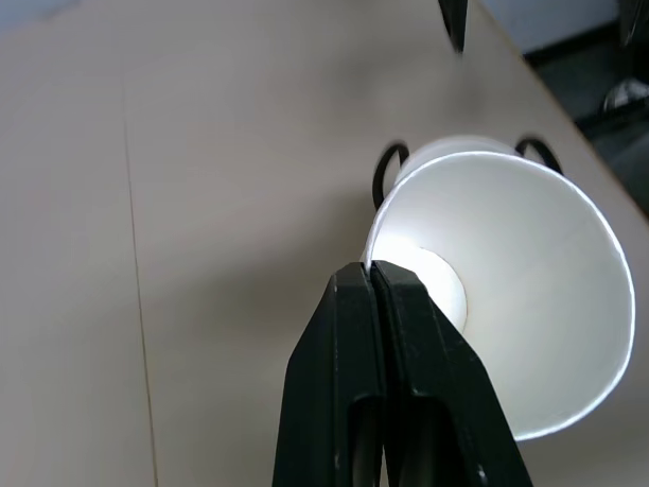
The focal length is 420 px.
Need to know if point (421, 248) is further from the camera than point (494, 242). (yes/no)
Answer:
Yes.
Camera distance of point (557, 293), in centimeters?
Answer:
That's 11.7 cm.
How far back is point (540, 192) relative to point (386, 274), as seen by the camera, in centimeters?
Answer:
Something like 2.8 cm.
